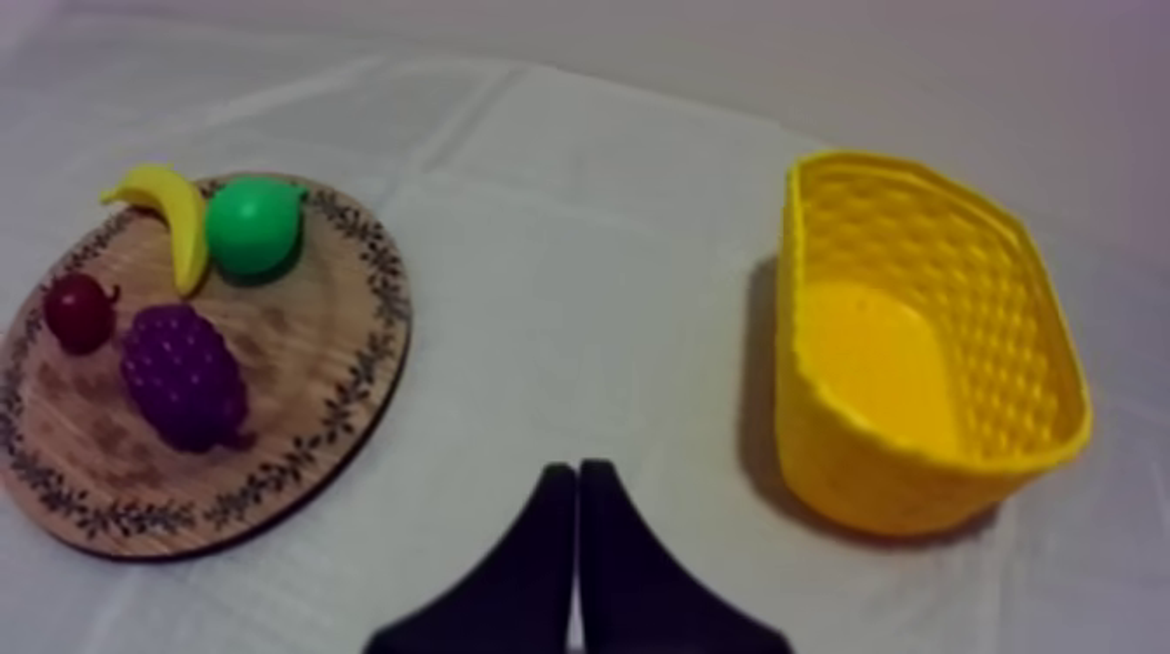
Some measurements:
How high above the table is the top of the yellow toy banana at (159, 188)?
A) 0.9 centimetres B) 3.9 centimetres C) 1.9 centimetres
B)
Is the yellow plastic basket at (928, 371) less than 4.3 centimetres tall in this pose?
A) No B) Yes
A)
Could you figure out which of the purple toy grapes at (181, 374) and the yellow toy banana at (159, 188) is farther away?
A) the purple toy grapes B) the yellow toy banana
B)
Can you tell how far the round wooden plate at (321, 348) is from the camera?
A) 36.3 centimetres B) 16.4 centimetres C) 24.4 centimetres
A)
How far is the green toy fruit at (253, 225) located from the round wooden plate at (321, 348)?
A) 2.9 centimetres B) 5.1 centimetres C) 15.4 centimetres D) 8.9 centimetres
D)
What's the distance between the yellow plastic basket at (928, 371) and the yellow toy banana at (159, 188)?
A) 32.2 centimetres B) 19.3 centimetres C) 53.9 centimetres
C)
